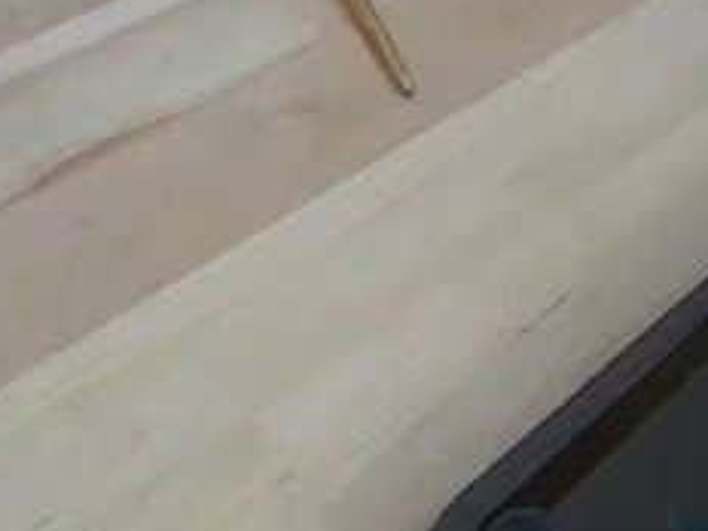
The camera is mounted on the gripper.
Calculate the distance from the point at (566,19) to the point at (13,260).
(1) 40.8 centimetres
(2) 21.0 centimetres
(2) 21.0 centimetres
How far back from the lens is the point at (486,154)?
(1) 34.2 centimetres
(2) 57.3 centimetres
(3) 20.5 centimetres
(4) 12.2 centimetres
(1) 34.2 centimetres
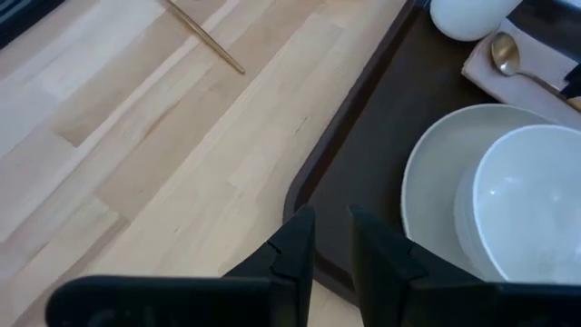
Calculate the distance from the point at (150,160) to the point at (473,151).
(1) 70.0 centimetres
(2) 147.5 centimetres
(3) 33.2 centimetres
(3) 33.2 centimetres
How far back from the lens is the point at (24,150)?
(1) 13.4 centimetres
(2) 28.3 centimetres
(2) 28.3 centimetres
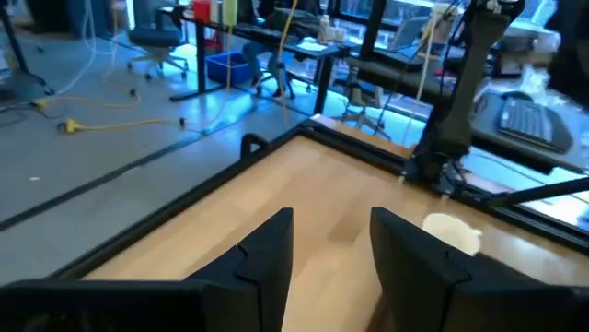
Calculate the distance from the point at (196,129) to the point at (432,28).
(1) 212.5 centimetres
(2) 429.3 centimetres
(1) 212.5 centimetres
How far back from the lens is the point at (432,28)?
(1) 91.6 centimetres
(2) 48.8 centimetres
(1) 91.6 centimetres
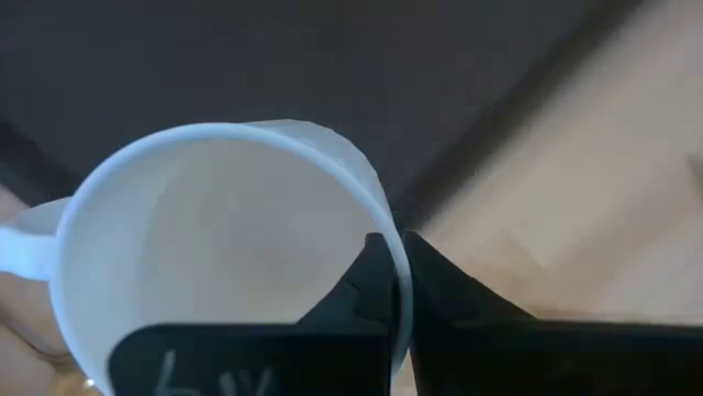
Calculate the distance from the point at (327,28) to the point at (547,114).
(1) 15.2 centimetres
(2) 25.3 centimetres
(1) 15.2 centimetres
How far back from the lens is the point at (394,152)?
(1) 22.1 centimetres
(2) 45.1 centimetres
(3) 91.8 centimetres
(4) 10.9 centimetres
(1) 22.1 centimetres
